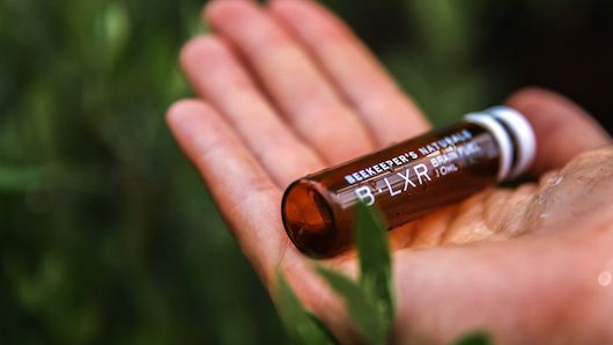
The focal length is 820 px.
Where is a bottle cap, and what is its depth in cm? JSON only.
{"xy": [508, 139], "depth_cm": 23.3}
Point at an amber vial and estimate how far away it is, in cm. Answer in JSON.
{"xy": [408, 178], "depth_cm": 20.4}
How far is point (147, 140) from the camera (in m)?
0.257
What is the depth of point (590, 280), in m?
0.172
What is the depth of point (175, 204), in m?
0.271
